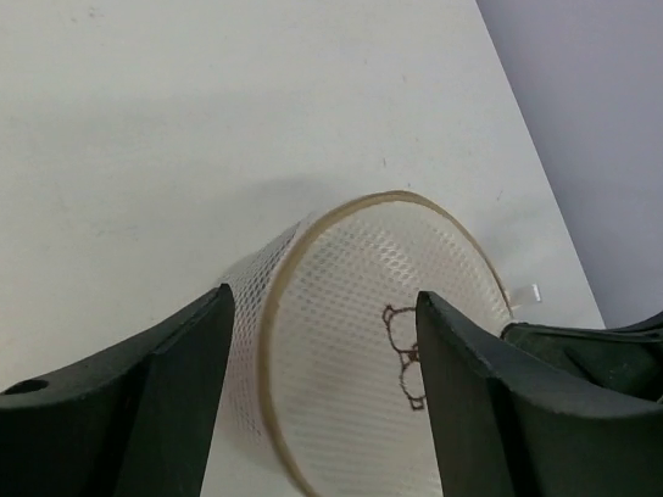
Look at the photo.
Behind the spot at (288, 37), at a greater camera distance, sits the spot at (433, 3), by 15.3 cm.
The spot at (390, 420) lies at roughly 22.3 cm from the camera.
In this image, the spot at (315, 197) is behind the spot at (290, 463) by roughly 22.8 cm.
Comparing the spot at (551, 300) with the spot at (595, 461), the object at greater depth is the spot at (551, 300).
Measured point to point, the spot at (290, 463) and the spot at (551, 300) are 48.3 cm apart.
